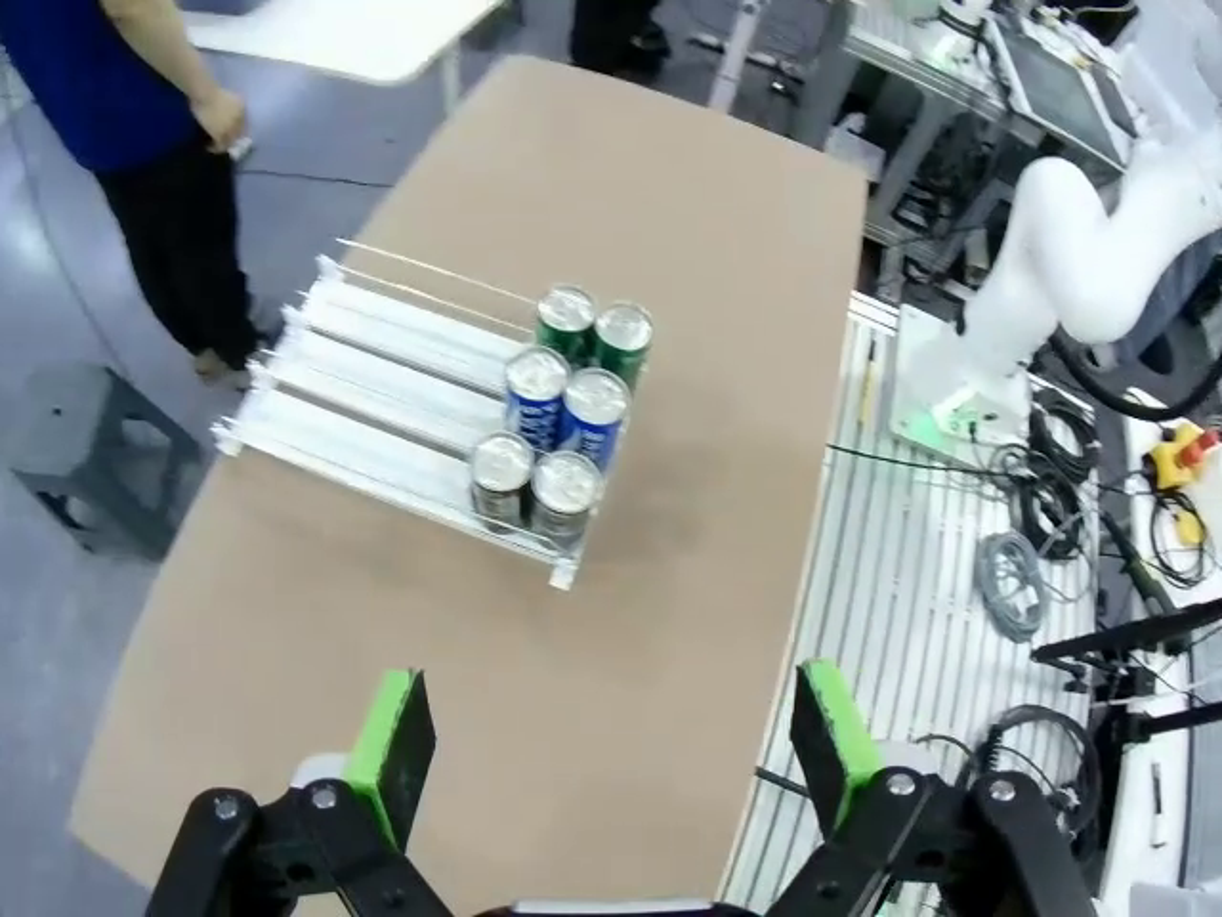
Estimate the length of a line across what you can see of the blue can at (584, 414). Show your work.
Physical size ≈ 5.1 cm
Edge pixels: (563, 407), (621, 426)
Size in the image = √((621 − 563)² + (426 − 407)²) = 61 px
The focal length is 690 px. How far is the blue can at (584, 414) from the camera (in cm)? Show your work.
Distance from the camera = focal length × physical size / size in the image = 690 × 5.1 / 61 = 57.7 cm
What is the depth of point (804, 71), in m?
2.42
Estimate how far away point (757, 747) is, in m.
0.59
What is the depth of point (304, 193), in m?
1.92
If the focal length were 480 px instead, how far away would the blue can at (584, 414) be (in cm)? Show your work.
Distance from the camera = focal length × physical size / size in the image = 480 × 5.1 / 61 = 40.1 cm
